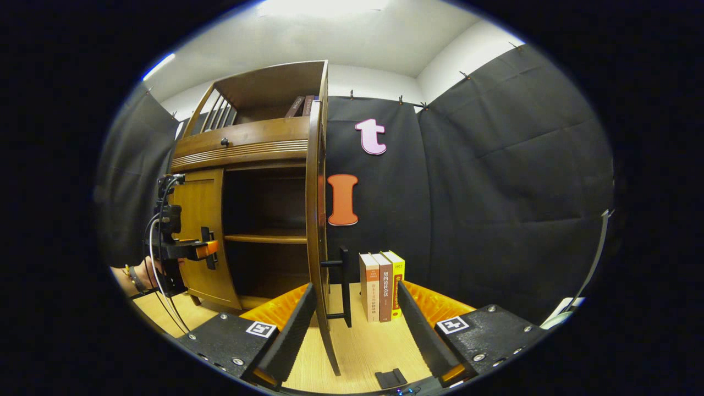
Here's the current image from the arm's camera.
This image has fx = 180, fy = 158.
- depth to pixel (227, 148): 16.5 inches
- depth reading for pixel (265, 195): 30.1 inches
- pixel (448, 187) depth from viewpoint: 37.2 inches
- pixel (227, 148) distance from pixel (265, 195): 14.9 inches
